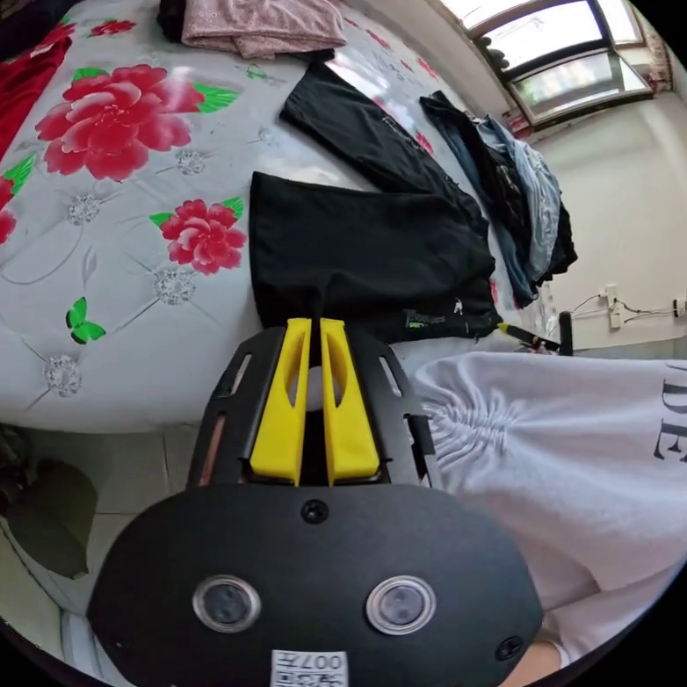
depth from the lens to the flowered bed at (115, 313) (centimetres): 14.3
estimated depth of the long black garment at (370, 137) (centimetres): 36.2
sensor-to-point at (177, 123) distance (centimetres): 16.2
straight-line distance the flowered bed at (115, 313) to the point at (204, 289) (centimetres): 8.1
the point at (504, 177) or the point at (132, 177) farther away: point at (504, 177)
